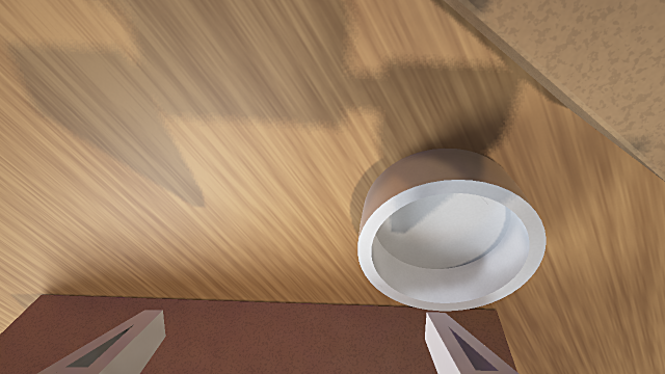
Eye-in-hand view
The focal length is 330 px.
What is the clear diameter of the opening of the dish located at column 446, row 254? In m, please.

0.050

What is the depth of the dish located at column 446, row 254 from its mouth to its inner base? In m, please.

0.016

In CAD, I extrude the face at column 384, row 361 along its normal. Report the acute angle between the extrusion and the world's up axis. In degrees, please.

90

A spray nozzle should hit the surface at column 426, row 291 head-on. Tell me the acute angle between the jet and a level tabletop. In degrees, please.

1

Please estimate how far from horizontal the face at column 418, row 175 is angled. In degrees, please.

89

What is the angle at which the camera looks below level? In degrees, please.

56

